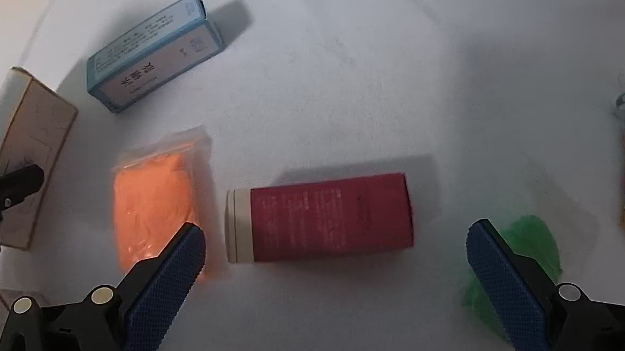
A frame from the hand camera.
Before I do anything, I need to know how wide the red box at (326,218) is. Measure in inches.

~1.1 in

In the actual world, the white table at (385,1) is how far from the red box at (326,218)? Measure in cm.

~13.0 cm

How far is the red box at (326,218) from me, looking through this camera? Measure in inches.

~4.3 in

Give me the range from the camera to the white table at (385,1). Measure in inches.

~7.0 in

